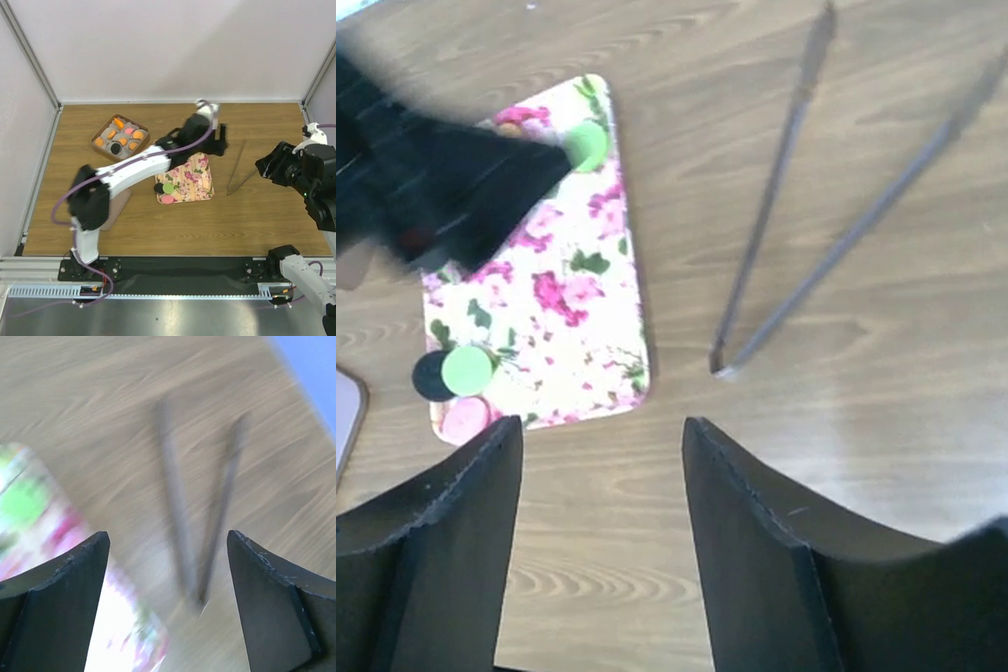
1. How far ahead of the fingertips, along the approach axis, is the cookies at [469, 368]?
A: 83.1 centimeters
B: 44.6 centimeters
C: 23.9 centimeters
C: 23.9 centimeters
2. For the next grasp on the cookies at [469, 368], shift left or shift right?
A: right
B: left
B: left
